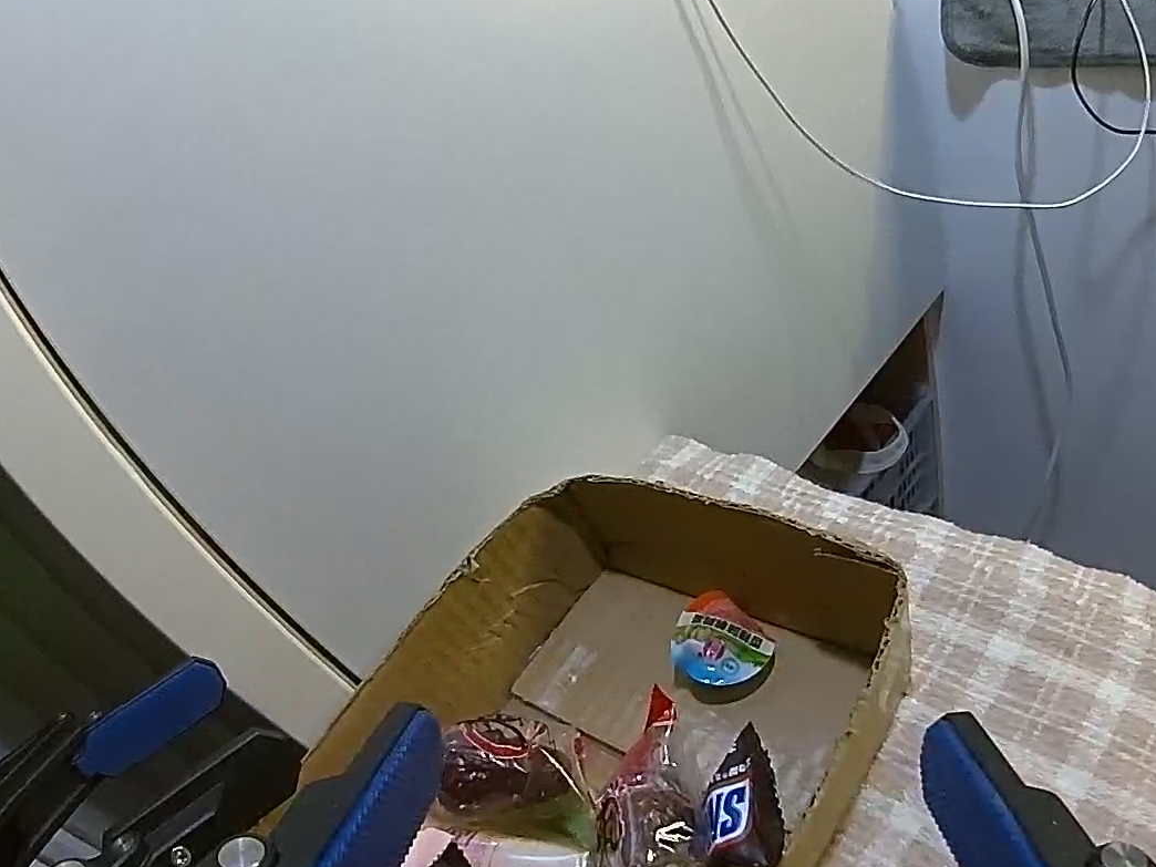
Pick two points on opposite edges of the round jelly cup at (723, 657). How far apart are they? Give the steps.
Actual size ≈ 4.2 cm
Opposite edges: (678, 618), (758, 688)
Size in the image = √((758 − 678)² + (688 − 618)²) = 106 px
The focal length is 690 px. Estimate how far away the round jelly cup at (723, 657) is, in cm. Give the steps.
Depth = focal length × actual size ÷ size in the image = 690 × 4.2 ÷ 106 = 27.3 cm
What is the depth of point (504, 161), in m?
0.273
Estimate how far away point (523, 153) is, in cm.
27.9
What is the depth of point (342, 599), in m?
0.285
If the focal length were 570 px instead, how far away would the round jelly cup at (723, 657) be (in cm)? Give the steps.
Depth = focal length × actual size ÷ size in the image = 570 × 4.2 ÷ 106 = 22.6 cm
